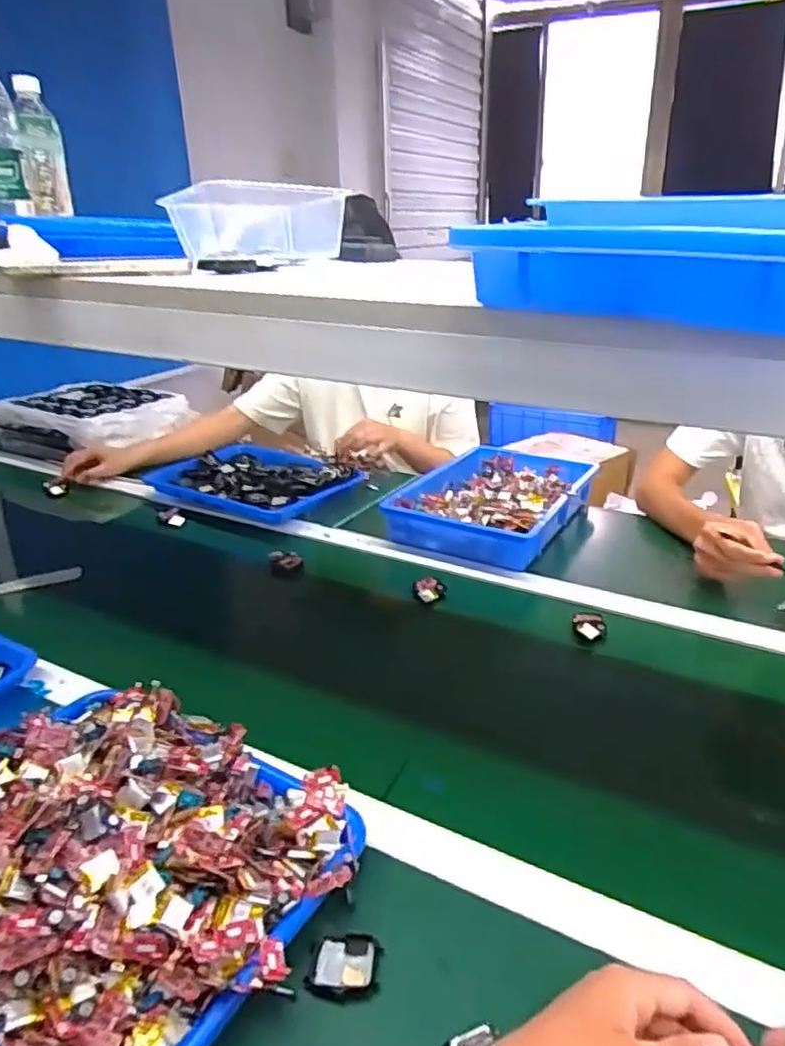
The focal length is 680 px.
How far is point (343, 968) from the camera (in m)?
0.458
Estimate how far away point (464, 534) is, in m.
1.112
